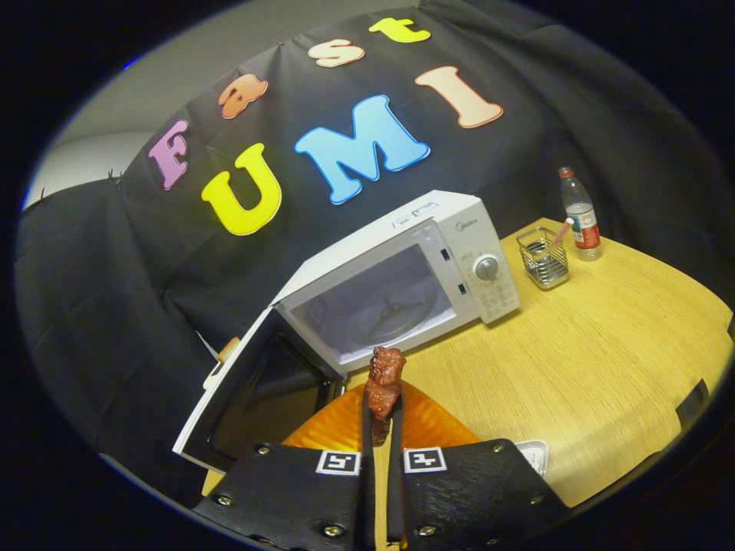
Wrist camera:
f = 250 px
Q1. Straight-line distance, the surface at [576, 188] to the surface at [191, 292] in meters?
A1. 1.265 m

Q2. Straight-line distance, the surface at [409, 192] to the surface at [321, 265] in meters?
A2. 0.417 m

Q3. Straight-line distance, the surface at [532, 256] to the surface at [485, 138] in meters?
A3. 0.449 m

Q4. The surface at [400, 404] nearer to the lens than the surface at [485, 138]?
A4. Yep

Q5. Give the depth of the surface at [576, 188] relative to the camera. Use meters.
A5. 0.315 m

